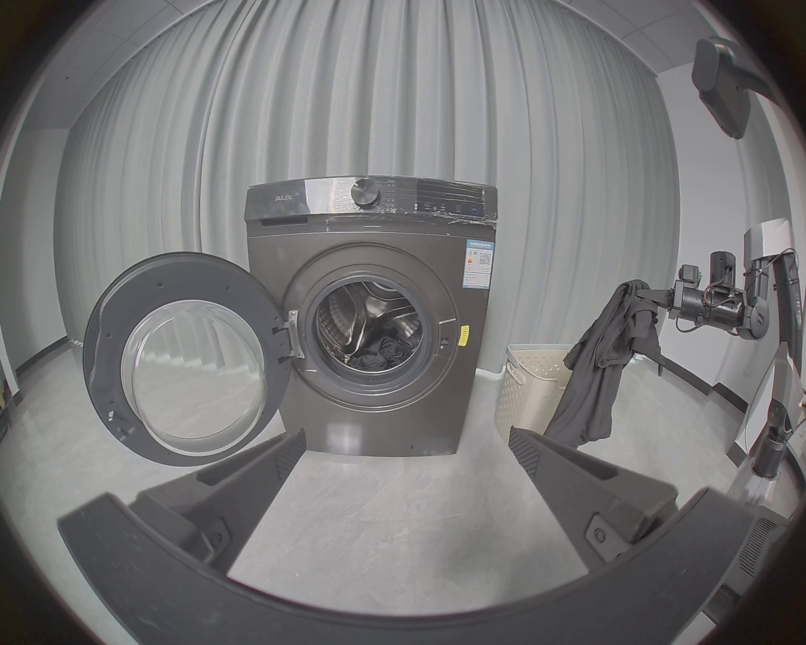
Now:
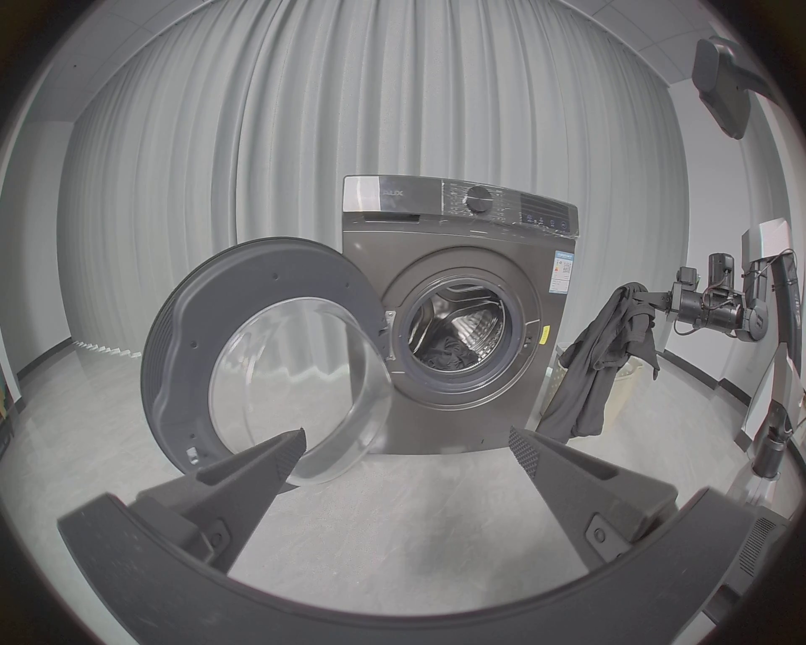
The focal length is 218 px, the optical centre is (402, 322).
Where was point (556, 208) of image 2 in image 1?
[464, 191]
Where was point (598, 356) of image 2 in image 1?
moved
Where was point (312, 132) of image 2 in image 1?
[264, 141]
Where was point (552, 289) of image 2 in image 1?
[466, 283]
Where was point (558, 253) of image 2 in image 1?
[471, 243]
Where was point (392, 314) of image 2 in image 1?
[295, 313]
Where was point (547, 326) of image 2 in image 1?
[465, 326]
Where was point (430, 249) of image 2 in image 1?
[322, 249]
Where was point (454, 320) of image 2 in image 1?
[395, 319]
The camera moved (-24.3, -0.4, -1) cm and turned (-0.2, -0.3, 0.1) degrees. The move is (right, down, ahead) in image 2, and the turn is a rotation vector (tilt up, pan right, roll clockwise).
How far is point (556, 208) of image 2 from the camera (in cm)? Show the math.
Match in image 1: (464, 191)
Lens distortion: too large to triangulate
Depth by eye ≈ 43.7 cm
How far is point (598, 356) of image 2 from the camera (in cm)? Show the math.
Match in image 1: it moved, so can't triangulate
Depth by eye ≈ 34.3 cm
